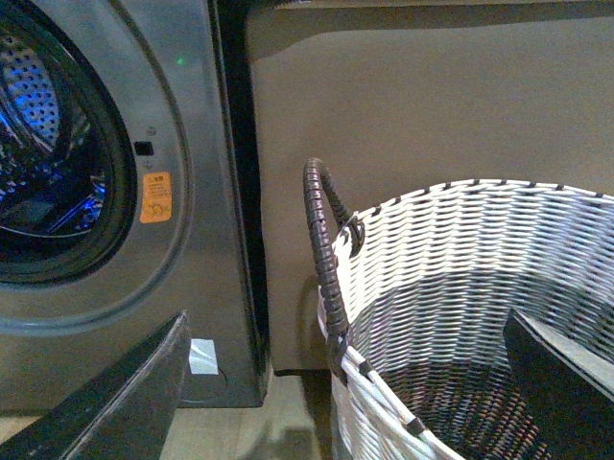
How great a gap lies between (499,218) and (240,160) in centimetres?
30.8

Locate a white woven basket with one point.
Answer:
(460,248)

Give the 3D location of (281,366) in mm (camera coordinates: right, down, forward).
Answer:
(-42, 213, 615)

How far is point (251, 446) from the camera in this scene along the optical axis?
2.003 ft

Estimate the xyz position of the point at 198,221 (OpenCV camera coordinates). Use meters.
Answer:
(-0.126, -0.015, 0.440)

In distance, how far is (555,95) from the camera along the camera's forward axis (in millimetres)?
380

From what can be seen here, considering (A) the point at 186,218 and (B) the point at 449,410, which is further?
(B) the point at 449,410

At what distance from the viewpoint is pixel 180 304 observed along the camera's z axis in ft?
1.66

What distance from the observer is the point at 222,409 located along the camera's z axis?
2.128 feet

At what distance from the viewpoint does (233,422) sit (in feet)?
2.09

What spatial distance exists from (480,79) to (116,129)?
36.9cm

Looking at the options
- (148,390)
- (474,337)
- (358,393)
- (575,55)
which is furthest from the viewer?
(474,337)

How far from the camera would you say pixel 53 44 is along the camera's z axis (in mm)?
351

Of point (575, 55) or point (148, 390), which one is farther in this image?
point (575, 55)

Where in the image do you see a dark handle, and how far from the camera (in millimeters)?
[320,220], 214 millimeters

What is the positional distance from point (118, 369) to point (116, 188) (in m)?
0.40

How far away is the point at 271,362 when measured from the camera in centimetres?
64.7

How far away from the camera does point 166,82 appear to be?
0.36 m

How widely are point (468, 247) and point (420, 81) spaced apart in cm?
20.4
